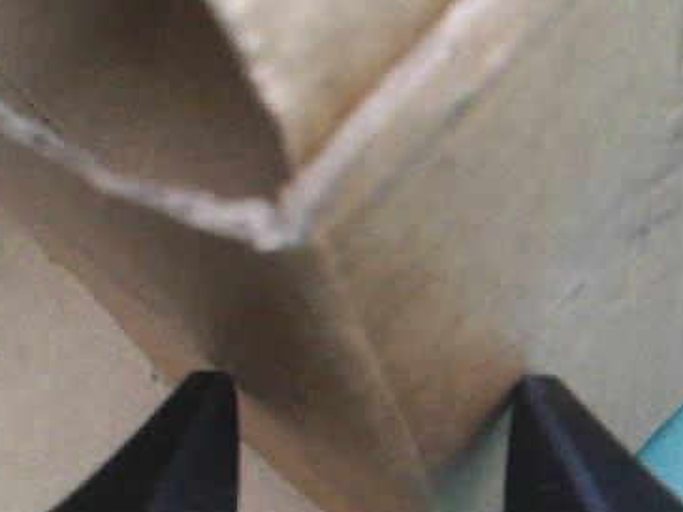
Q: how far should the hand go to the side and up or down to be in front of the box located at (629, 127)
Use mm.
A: right by 25 and up by 47
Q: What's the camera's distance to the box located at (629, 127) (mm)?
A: 93
